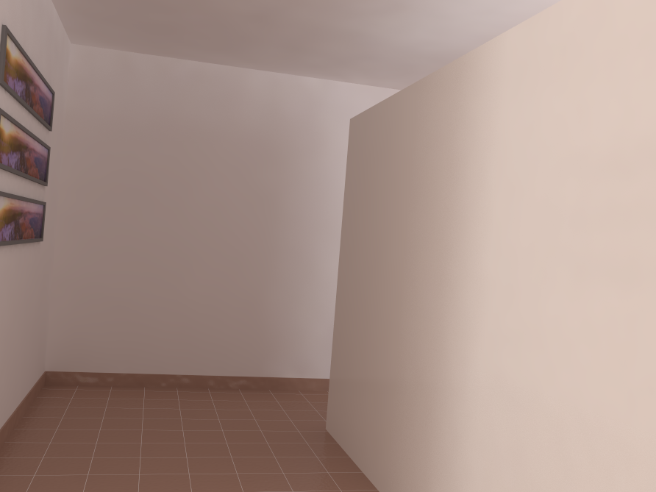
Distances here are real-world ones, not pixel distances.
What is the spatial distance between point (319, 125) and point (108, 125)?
1.62 metres

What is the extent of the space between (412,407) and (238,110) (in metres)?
2.98

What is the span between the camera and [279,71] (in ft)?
16.7

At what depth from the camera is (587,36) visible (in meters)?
1.89

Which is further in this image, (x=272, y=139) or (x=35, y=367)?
(x=272, y=139)

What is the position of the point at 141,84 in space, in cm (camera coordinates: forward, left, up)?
(485, 140, 121)

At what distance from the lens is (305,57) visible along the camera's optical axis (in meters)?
4.63

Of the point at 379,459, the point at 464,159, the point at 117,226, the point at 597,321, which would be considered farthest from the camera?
the point at 117,226

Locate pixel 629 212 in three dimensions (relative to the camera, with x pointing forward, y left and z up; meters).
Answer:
(1.67, -0.76, 0.09)

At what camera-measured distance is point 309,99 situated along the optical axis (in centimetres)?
518

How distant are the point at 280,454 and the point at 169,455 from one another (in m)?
0.61

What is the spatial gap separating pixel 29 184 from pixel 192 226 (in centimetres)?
152

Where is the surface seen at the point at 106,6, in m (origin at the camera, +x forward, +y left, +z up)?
(3.85, 1.32, 1.43)

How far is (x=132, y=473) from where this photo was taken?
3169mm

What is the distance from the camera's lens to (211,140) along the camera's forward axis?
4992 mm

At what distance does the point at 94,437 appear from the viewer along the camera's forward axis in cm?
364

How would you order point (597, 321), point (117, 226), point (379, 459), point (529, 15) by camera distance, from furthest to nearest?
point (117, 226)
point (529, 15)
point (379, 459)
point (597, 321)

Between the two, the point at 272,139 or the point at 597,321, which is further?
the point at 272,139

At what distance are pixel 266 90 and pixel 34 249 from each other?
7.05ft

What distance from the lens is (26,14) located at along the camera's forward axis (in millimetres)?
3188

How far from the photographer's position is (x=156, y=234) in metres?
4.90

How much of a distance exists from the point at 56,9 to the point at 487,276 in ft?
10.5

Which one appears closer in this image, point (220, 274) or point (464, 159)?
point (464, 159)
